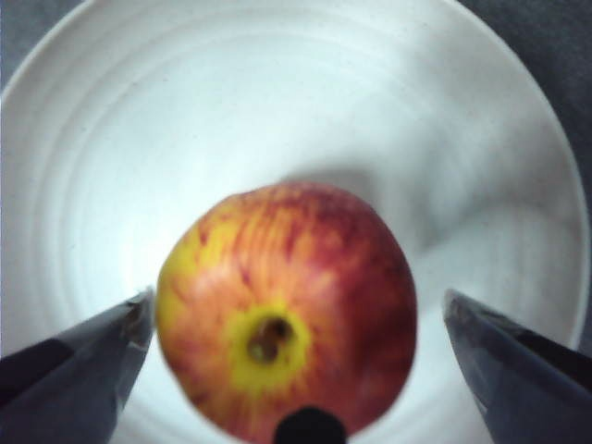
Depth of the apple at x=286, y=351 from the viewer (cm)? 9.6
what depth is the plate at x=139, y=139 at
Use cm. 15.8
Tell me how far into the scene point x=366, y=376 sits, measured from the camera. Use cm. 9.3
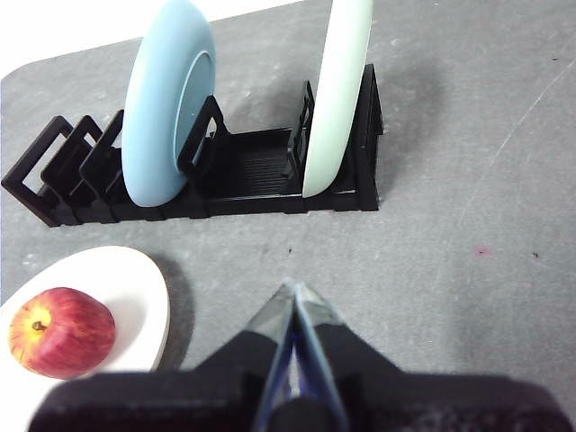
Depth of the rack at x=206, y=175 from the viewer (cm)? 44.7
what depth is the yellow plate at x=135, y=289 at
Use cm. 39.2
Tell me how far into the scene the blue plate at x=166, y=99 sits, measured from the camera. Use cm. 32.7
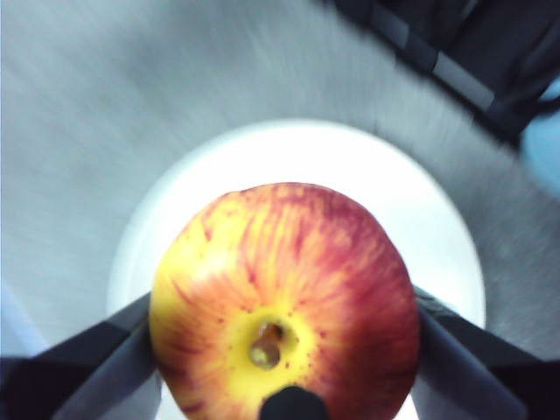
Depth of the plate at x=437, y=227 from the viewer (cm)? 23.0
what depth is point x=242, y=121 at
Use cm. 27.7
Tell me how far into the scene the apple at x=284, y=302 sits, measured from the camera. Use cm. 9.2
